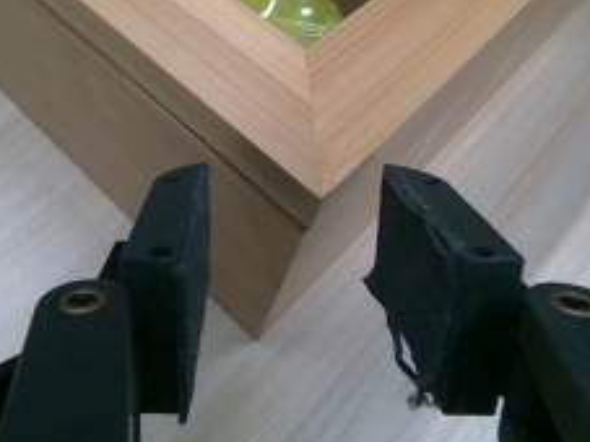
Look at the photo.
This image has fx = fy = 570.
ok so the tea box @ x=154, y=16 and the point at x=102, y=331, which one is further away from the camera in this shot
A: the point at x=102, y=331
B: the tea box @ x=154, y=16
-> B
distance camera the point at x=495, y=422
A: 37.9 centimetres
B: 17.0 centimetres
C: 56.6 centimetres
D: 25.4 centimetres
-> B
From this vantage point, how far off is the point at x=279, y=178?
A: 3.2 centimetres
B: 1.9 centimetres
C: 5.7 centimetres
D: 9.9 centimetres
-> D
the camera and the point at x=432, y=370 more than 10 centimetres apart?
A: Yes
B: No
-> B
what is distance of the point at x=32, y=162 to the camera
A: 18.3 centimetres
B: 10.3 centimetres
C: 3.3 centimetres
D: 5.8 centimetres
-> A
